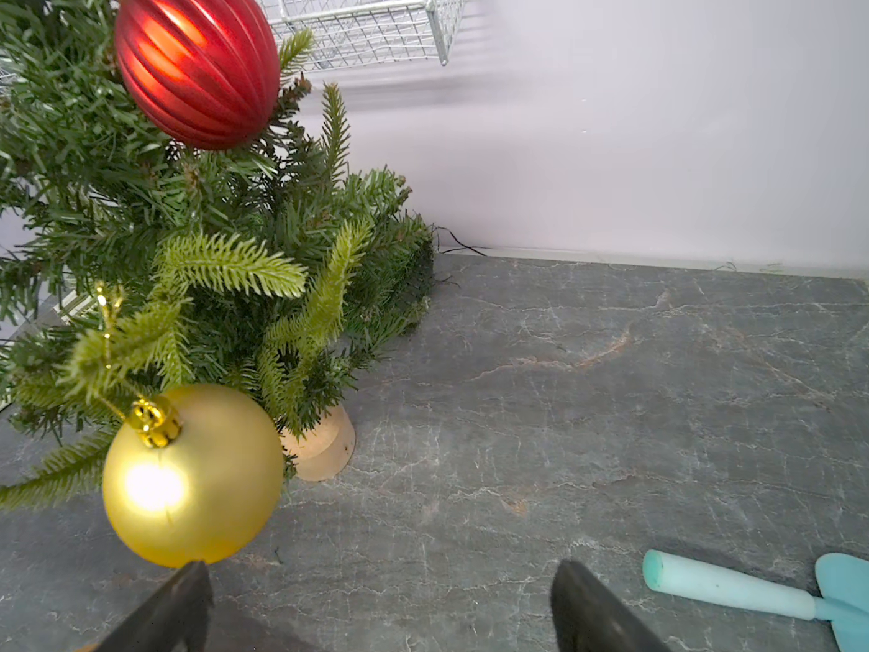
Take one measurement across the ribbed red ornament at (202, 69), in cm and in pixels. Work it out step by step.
Physical size ≈ 5.4 cm
Edge pixels: (120, 69), (279, 69)
Size in pixels = 279 − 120 = 159 px
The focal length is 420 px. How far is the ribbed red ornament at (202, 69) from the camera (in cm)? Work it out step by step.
Distance from the camera = focal length × physical size ÷ size in pixels = 420 × 5.4 ÷ 159 = 14.3 cm
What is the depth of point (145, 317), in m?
0.131
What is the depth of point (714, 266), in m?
0.483
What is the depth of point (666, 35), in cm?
35.0
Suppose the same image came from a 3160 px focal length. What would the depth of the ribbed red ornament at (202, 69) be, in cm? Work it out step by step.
Distance from the camera = focal length × physical size ÷ size in pixels = 3160 × 5.4 ÷ 159 = 107.3 cm
